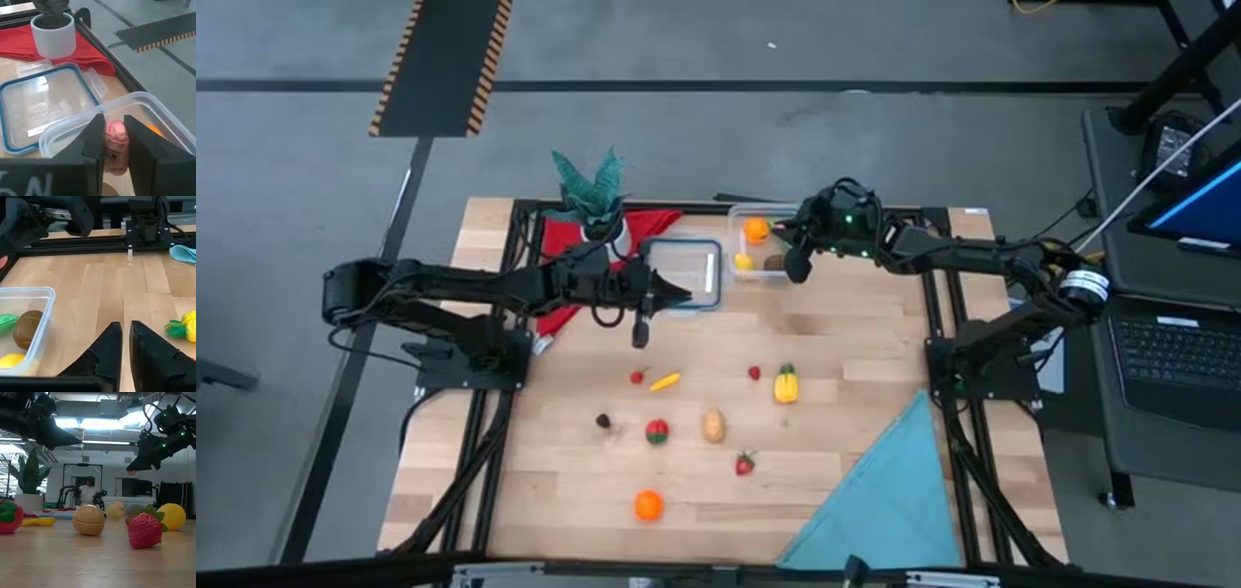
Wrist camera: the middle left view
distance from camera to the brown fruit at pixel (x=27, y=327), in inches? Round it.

14 in

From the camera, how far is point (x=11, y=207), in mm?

264 mm

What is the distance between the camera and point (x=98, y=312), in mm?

425 mm

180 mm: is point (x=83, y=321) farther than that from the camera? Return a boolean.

true

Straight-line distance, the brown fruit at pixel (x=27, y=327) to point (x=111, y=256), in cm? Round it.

33 cm

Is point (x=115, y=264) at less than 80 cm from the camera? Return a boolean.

true

